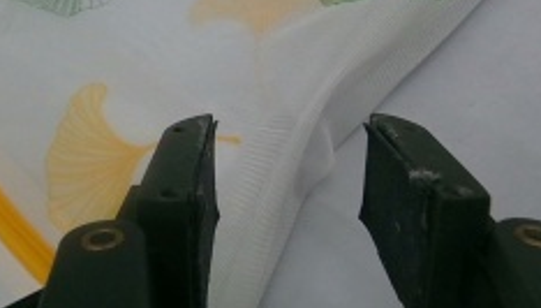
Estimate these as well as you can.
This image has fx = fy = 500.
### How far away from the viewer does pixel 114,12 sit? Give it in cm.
19.3 centimetres

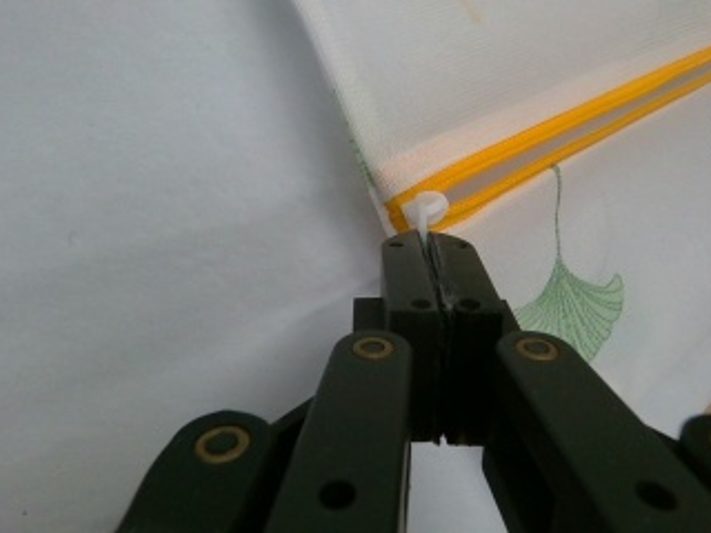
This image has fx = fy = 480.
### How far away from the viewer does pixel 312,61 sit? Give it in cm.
14.3 centimetres

